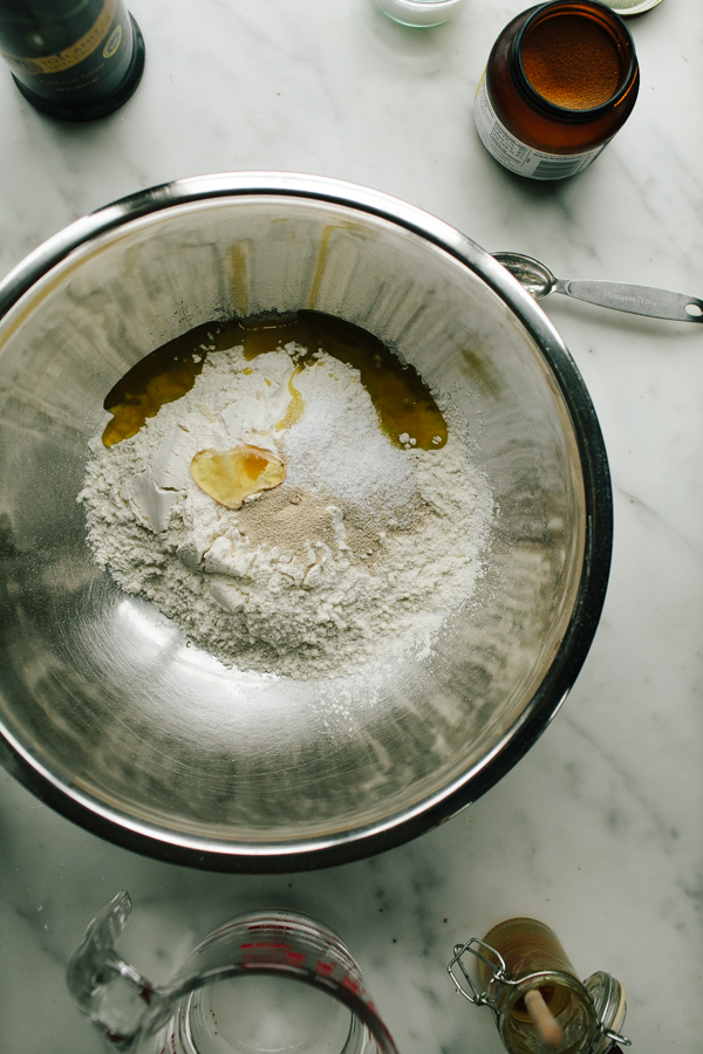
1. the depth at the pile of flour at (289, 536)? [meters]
0.326m
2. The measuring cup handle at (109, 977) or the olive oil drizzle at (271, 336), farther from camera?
the olive oil drizzle
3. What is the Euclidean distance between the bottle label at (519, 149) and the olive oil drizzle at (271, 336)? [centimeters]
13.0cm
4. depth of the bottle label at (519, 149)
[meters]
0.330m
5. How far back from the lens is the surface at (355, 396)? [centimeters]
34.0cm
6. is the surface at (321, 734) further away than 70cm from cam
no
